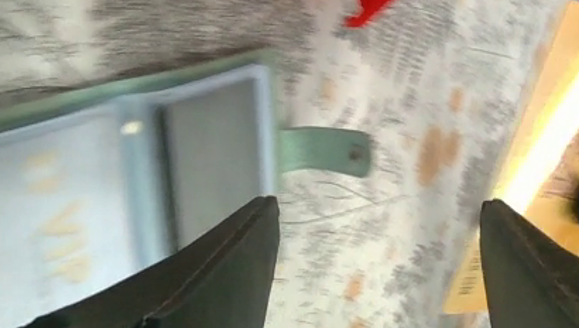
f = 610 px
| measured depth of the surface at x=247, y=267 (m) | 0.121 |
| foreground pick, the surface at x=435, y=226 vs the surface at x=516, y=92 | surface at x=435, y=226 |
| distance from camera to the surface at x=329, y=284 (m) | 0.354 |
